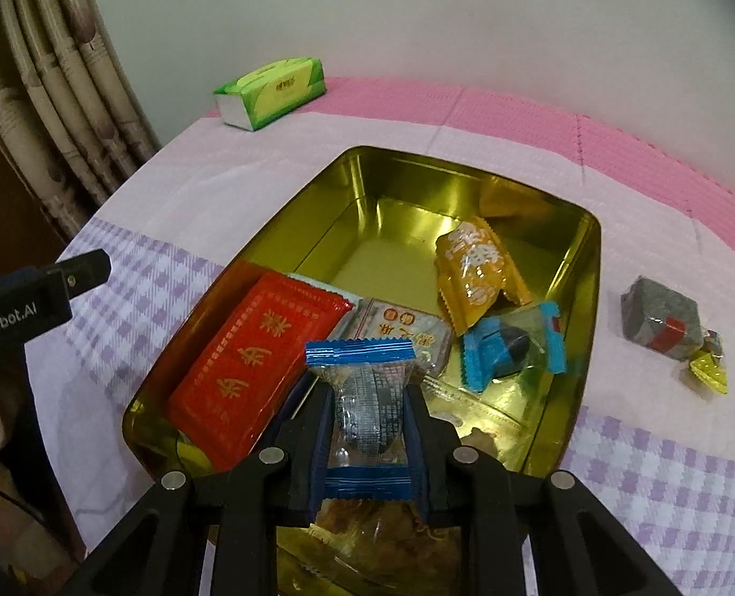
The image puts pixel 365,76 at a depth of 0.44 meters.
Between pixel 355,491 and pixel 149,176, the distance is 0.47 meters.
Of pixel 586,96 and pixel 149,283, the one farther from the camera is pixel 586,96.
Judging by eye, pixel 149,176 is 0.36 meters from the camera.
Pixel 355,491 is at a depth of 0.10 meters.
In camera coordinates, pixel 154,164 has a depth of 0.39 meters.
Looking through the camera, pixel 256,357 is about 0.16 meters away.
